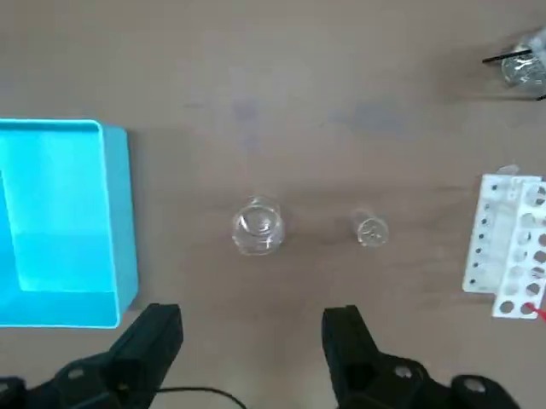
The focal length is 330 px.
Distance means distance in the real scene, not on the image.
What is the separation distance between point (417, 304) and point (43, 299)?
69.1cm

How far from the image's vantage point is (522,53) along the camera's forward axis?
50.9 cm

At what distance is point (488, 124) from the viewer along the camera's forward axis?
557 millimetres

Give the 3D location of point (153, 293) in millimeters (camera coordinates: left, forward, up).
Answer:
(229, 619, -161)

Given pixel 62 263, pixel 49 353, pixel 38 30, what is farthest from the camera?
pixel 49 353

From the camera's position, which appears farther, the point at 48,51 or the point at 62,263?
the point at 62,263

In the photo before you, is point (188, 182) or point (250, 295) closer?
point (188, 182)

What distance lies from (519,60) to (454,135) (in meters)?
0.146

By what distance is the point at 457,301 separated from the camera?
2.056 feet

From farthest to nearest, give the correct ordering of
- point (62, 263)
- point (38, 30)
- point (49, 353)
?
point (49, 353), point (62, 263), point (38, 30)

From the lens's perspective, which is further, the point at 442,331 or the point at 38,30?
the point at 442,331

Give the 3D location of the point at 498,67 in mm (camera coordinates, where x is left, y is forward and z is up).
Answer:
(-366, 537, 231)

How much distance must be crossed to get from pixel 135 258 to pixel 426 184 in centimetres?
53.7

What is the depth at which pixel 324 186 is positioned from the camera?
57.7 centimetres

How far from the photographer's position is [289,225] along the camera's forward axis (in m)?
0.592

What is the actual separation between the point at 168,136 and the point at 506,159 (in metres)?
0.585

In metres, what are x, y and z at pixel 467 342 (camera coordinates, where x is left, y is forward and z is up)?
(-0.380, 0.646, -0.265)

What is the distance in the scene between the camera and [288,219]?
590 millimetres

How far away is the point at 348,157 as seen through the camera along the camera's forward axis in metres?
0.567

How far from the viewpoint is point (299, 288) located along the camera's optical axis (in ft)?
2.030

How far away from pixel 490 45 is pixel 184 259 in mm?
632

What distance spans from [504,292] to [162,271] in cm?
58.0

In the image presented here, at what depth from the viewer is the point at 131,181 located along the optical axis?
22.58 inches
